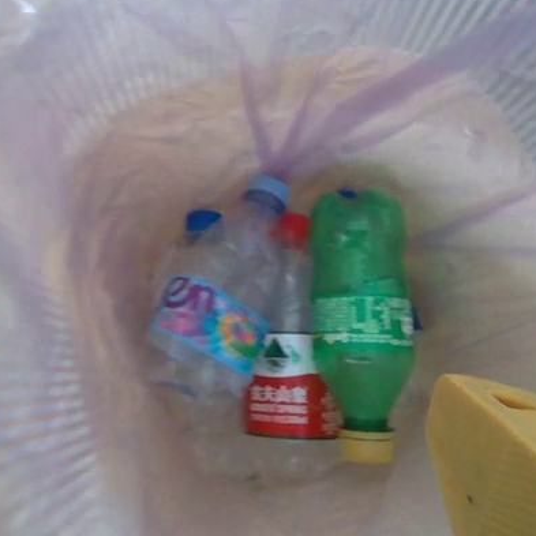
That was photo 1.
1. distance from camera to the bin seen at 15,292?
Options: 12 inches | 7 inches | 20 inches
7 inches
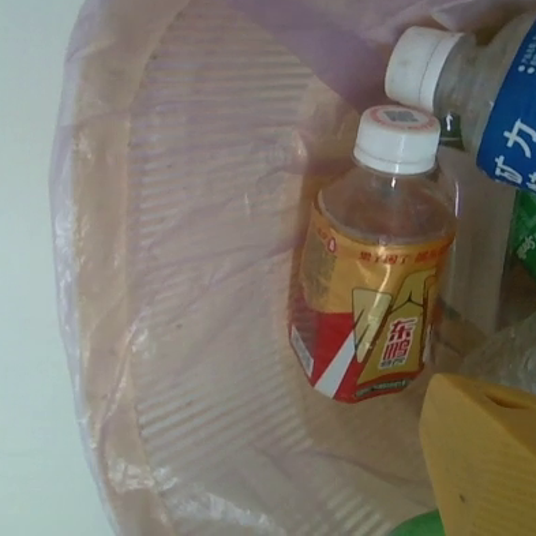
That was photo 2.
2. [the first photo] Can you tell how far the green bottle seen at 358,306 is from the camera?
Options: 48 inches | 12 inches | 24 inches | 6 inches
12 inches
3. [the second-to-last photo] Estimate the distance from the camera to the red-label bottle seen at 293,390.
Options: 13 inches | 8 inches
13 inches
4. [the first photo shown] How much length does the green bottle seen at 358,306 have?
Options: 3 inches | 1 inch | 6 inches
6 inches
